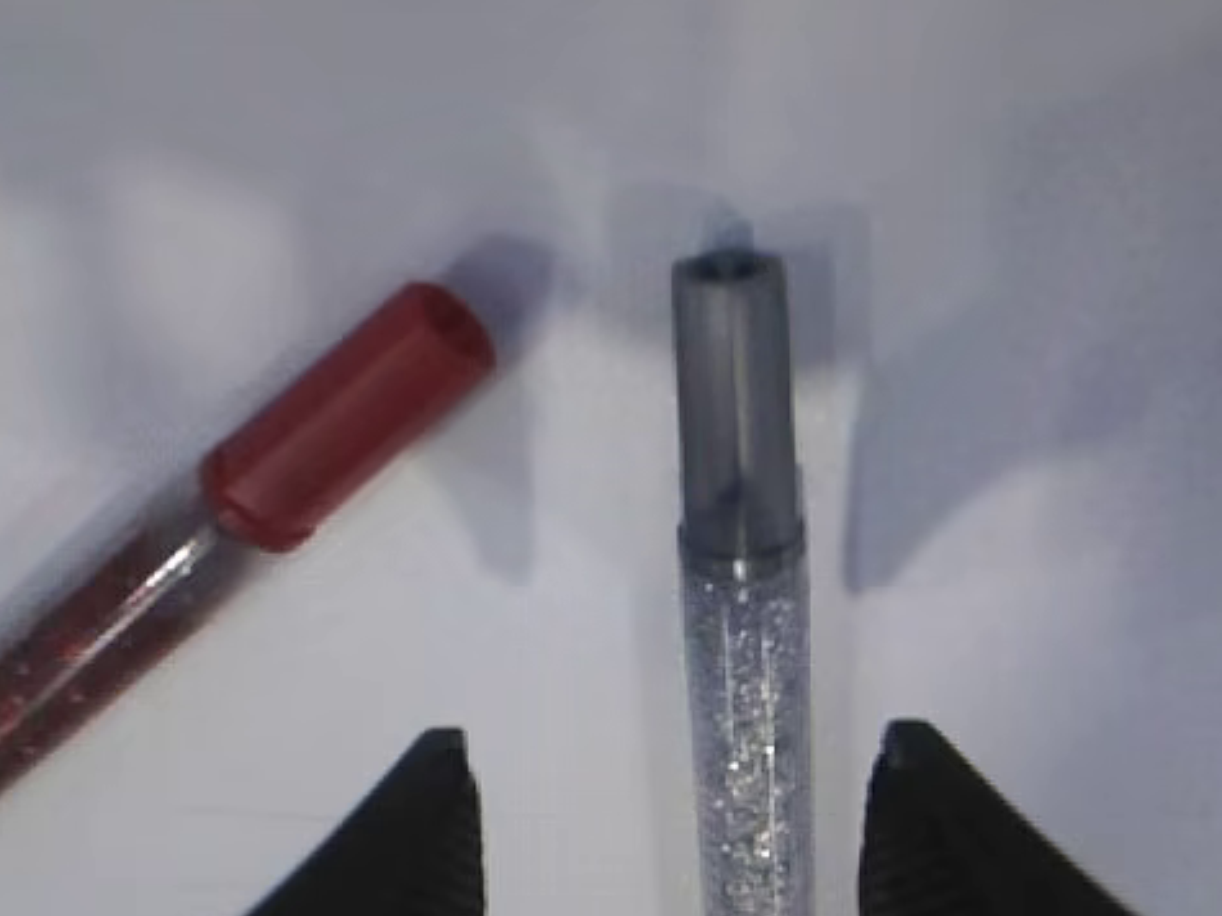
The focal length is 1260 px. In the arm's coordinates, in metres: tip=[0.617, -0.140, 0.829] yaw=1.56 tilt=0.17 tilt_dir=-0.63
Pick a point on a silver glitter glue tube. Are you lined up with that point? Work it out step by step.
Silver glitter glue tube: at (742, 780)
Going straight down, the gripper lands at: (680, 619)
Error right in the image ≈ 0.007 m
Error up in the image ≈ -0.021 m
Image right, in the arm's axes = (cos(yaw), sin(yaw)) = (cos(1.56), sin(1.56)) = (0.011, 1.000)
Image up, in the arm's axes = (-sin(yaw), cos(yaw)) = (-1.000, 0.011)
Move = error right * image right + error up * image up = 0.007 * (0.011, 1.000) + (-0.021) * (-1.000, 0.011) = (0.021, 0.007) m
Target = tip + move = (0.617, -0.140) + (0.021, 0.007) = (0.638, -0.133) m
Length of the move = sqrt(0.021^2 + 0.007^2) = 0.022 m
Lined up (within 0.02 m)? 0.022 >= 0.02, so no
